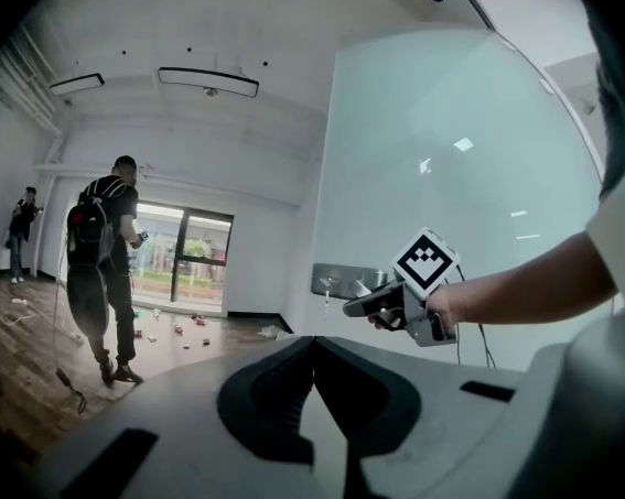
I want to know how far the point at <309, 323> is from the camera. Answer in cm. 182.7
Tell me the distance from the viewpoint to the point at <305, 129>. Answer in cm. 253.6
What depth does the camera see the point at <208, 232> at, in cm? 269.9
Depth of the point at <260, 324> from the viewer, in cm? 252.6
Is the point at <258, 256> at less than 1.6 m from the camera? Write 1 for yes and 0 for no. 0
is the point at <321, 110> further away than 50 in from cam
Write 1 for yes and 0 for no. 1
